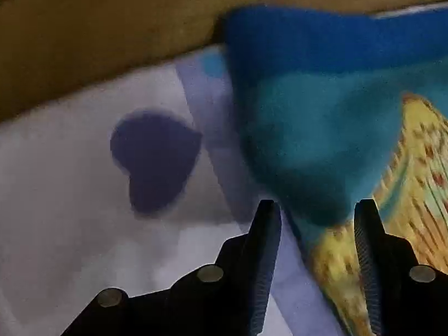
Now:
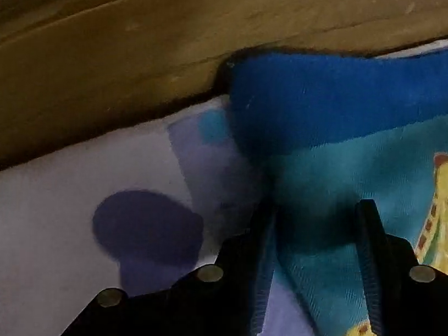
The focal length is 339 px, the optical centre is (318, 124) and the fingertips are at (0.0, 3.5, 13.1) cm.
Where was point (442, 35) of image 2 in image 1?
[414, 2]
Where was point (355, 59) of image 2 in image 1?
[331, 15]
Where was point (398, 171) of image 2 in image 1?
[366, 106]
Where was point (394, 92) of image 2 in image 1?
[366, 42]
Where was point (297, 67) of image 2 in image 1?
[279, 18]
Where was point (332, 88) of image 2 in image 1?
[310, 36]
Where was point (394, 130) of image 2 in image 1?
[365, 71]
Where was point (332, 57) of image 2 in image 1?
[310, 11]
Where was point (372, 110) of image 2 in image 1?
[346, 55]
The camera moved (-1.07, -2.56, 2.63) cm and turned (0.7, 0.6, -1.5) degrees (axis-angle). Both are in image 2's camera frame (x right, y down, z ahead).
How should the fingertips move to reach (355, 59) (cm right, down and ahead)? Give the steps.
Same point in image 1: (331, 15)
Lens distortion: too large to triangulate
Depth by eye ≈ 15.1 cm
Right of the camera = (x - centre x) · depth / focal length = (355 - 318) · 15.1 / 339 = 1.6 cm
Down from the camera = (y - centre y) · depth / focal length = (59 - 124) · 15.1 / 339 = -2.9 cm
Offset = (right, down, depth) - fingertips = (1.6, -2.9, 15.1) - (0.0, 3.5, 13.1) = (1.6, -6.4, 2.0) cm
Would closing now pinch that exact spot? no
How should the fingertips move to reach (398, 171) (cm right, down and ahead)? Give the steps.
Same point in image 1: (366, 106)
Lens distortion: small
Corrected for the turn = (366, 106) rotated by (-0.7, -0.6, 1.5) degrees = (363, 111)
Disparity in y = 111 - 171 = -60 px
Pixels from centre = 111 - 124 = -13 px
Depth = (focal length · move down - pixels from centre · move ahead) / disparity = (339 · (-2.56) - (-13) · 2.63) / (-60) = (-867.84 - (-34.19)) / (-60) = -833.65 / (-60) = 13.9 cm
Right of the camera = (x - centre x) · depth / focal length = (398 - 318) · 13.9 / 339 = 3.3 cm
Down from the camera = (y - centre y) · depth / focal length = (171 - 124) · 13.9 / 339 = 1.9 cm
Offset = (right, down, depth) - fingertips = (3.3, 1.9, 13.9) - (0.0, 3.5, 13.1) = (3.3, -1.6, 0.8) cm
Would closing now pinch that exact spot? maybe
